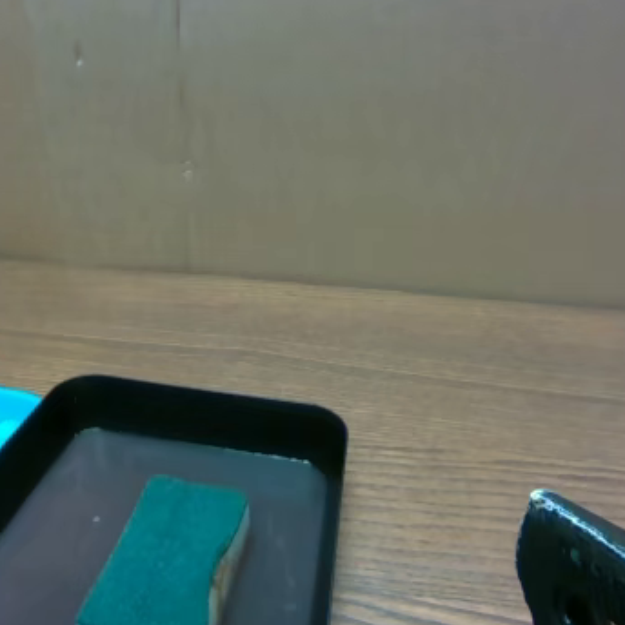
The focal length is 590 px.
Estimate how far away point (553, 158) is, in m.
0.527
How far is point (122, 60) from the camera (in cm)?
56.1
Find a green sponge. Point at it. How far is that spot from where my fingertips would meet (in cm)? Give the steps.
Where the fingertips would meet: pixel (231, 521), depth ≈ 9.5 cm
Green sponge: pixel (162, 582), depth ≈ 25.6 cm
Forward = object depth − fingertip depth = 25.6 − 9.5 = 16.1 cm
Right of the fingertips ≈ -3.1 cm
Down from the fingertips ≈ 8.6 cm
Straight-line distance = √(forward² + right² + down²) = √(16.1² + (-3.1)² + 8.6²) = 18.5 cm
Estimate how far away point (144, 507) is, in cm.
29.6
